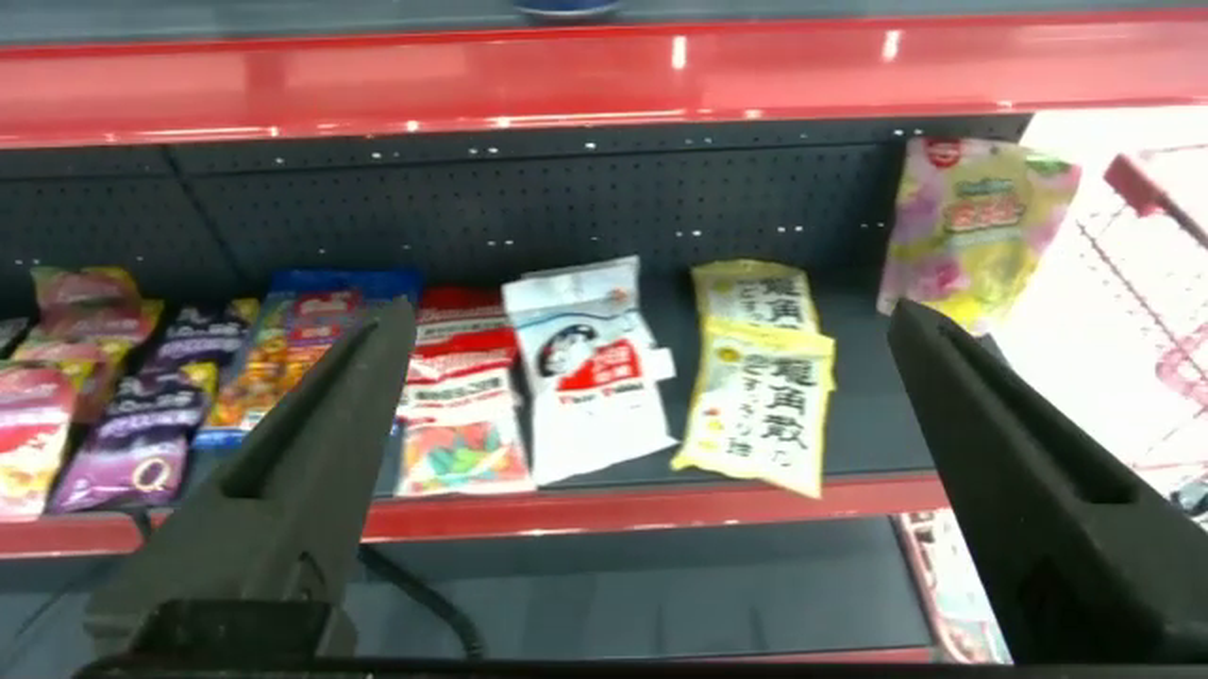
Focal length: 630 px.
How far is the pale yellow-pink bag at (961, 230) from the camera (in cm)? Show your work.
Actual span ≈ 15.1 cm
Endpoints: (895, 215), (1044, 249)
Span in the image = √((1044 - 895)² + (249 - 215)²) = 153 px
Distance from the camera = focal length × actual span / span in the image = 630 × 15.1 / 153 = 62.2 cm
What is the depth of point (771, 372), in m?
0.634
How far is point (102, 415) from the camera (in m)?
0.639
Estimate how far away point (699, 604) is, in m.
0.890
